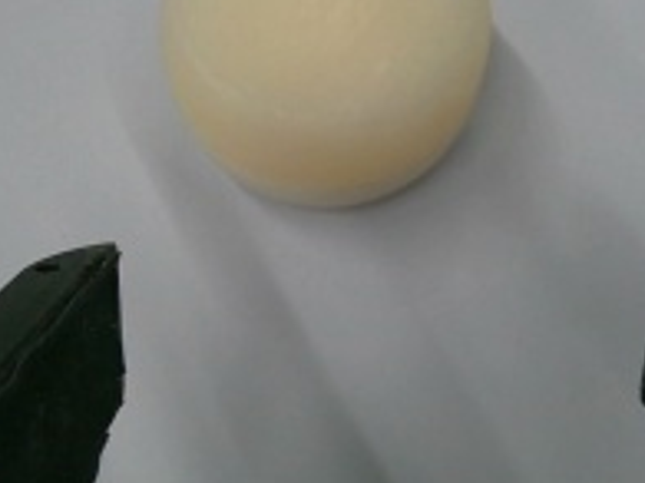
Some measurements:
Input: In this picture, how far from the camera is the round cream soap bar at (325,34)?
Output: ~12.7 centimeters
Input: Does the camera see the point at (557,451) at a greater distance than the point at (11,143)?
Output: Nope
Input: For my depth test, please say which of the point at (31,41) and the point at (372,259) is the farther object.
Output: The point at (31,41)
Input: Given the point at (497,468) and the point at (587,167), return the one farther from the camera.
Output: The point at (587,167)
Input: How far is the point at (223,57) from me, looking through this camera?
Output: ~12.8 centimeters
